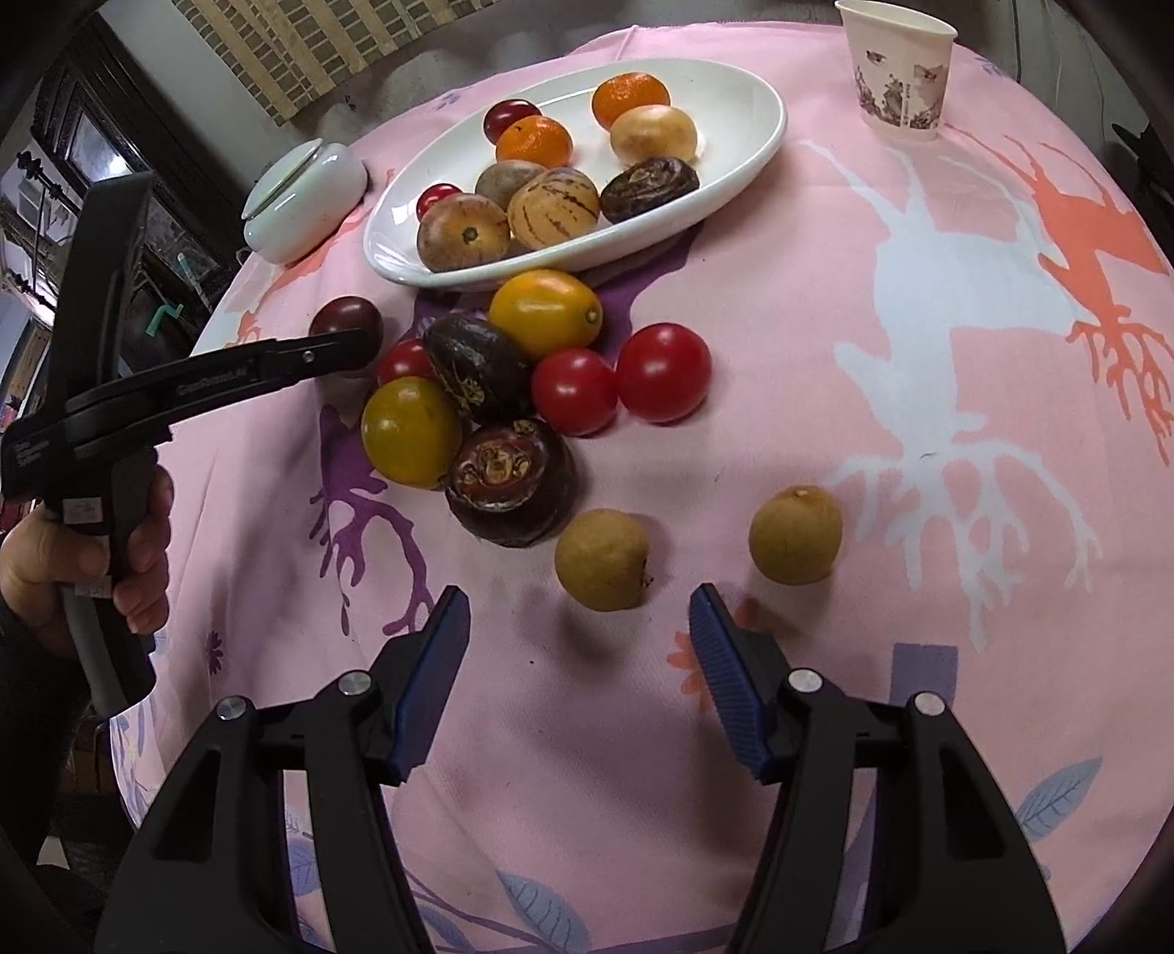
Tell me the width of the tan round fruit at (602, 559) in the real world.
a: 55 mm
b: 26 mm
b: 26 mm

